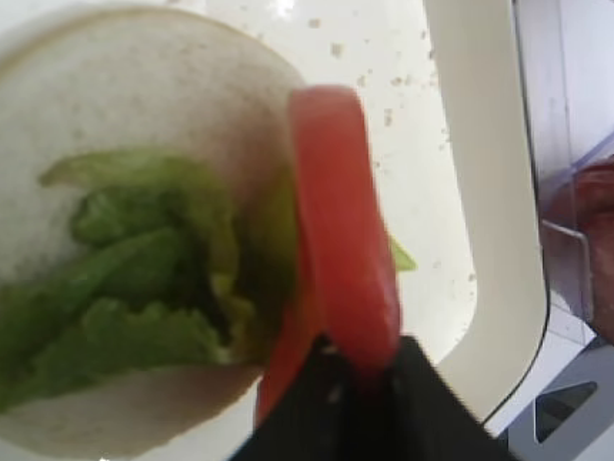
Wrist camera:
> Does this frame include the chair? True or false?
False
